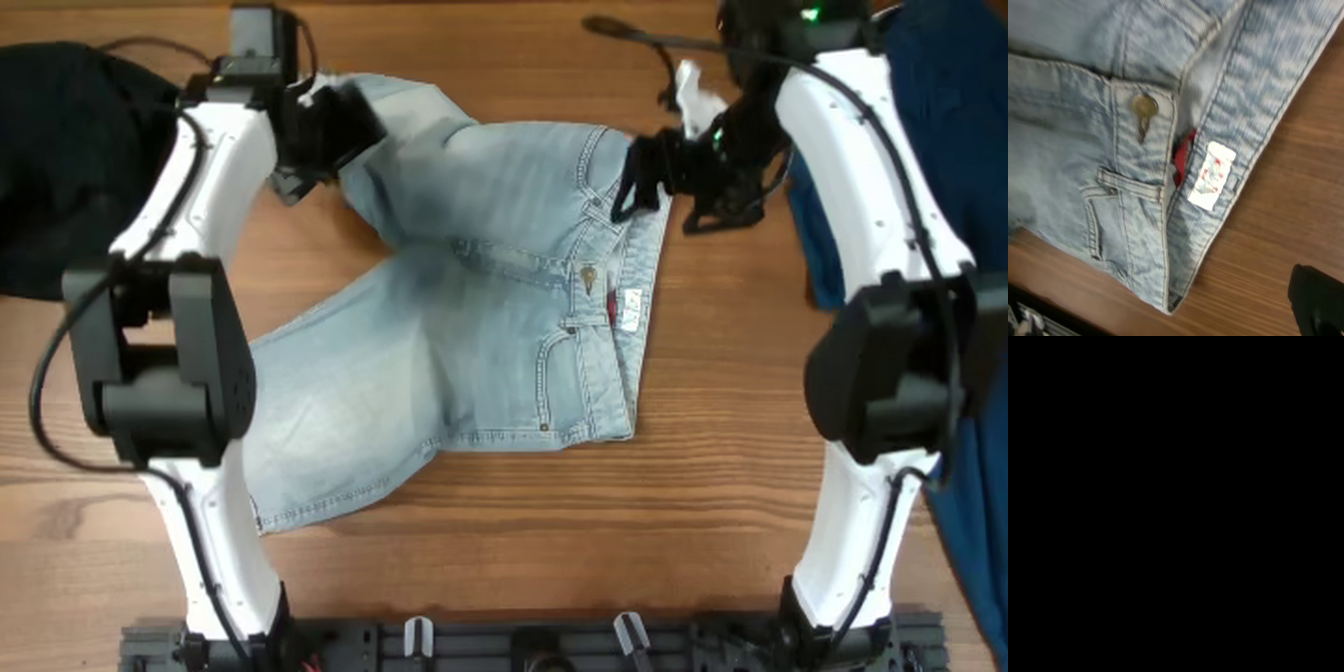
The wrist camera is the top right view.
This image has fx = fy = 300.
What forward advance puts the fingertips level with the white label seen at (x=1210, y=174)?
[a] 0.45 metres
[b] 0.11 metres
[c] 0.22 metres
b
Should the end effector go left or right so it's aligned with the white label seen at (x=1210, y=174)?
[a] left
[b] right
b
sideways and vertical correction to aim the gripper at the waistband button seen at (x=1143, y=107)?
[a] left by 0.01 metres, up by 0.03 metres
[b] left by 0.01 metres, down by 0.03 metres
a
fingertips to the waistband button seen at (x=1143, y=107), forward component along the gripper's pointing direction only?
[a] 0.49 metres
[b] 0.12 metres
[c] 0.06 metres
[d] 0.24 metres
b
